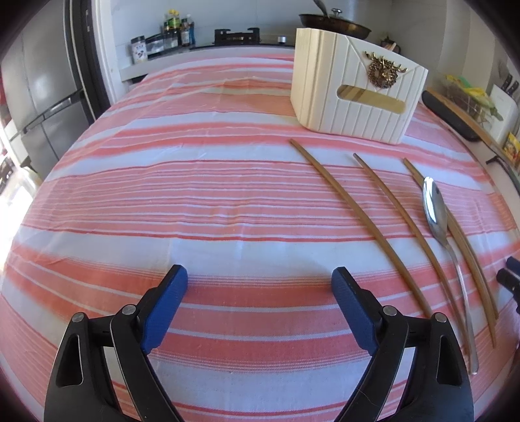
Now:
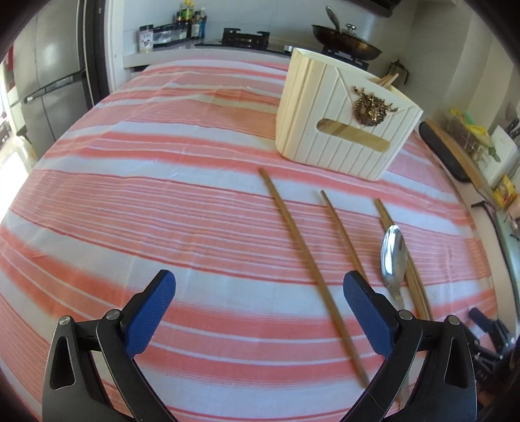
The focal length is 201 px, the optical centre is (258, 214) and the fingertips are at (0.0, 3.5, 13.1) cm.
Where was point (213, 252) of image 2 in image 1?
[262, 220]
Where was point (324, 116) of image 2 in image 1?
[342, 82]
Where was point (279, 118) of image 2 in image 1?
[296, 94]
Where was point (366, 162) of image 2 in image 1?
[386, 125]
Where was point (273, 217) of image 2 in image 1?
[316, 180]
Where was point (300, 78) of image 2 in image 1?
[313, 49]
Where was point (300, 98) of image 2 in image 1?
[317, 67]
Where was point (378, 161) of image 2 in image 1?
[397, 123]
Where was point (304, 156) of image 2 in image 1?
[329, 125]
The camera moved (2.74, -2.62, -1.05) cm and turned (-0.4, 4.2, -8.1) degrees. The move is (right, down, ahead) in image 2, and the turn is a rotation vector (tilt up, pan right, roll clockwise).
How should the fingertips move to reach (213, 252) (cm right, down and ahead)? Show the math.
Same point in image 1: (262, 220)
Lens distortion: small
Without the rotation = (262, 220) rotated by (0.4, -4.2, 8.1) degrees = (247, 218)
Shift in x = 247 - 213 = 34 px
Pixels from centre = 247 - 258 = -11 px
Depth = (focal length * move right - pixels from centre * move ahead) / shift = (201 * 2.74 - (-11) * (-1.05)) / 34 = (550.74 - 11.55) / 34 = 539.19 / 34 = 15.9 cm
Right of the camera ≈ -3.7 cm
Down from the camera ≈ 3.1 cm
From the fingertips = (right, down, depth) - fingertips = (-3.7, 3.1, 15.9) - (0.0, 3.5, 13.1) = (-3.7, -0.4, 2.8) cm
Would closing now pinch that exact spot? no
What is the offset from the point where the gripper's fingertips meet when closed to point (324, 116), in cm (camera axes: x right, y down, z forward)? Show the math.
Same point in image 1: (342, 82)
Lens distortion: too large to triangulate
Depth ≈ 18.0 cm
Right of the camera ≈ 6.7 cm
Down from the camera ≈ -10.1 cm
From the fingertips = (right, down, depth) - fingertips = (6.7, -10.1, 18.0) - (0.0, 3.5, 13.1) = (6.7, -13.6, 4.9) cm
Would closing now pinch that exact spot? no
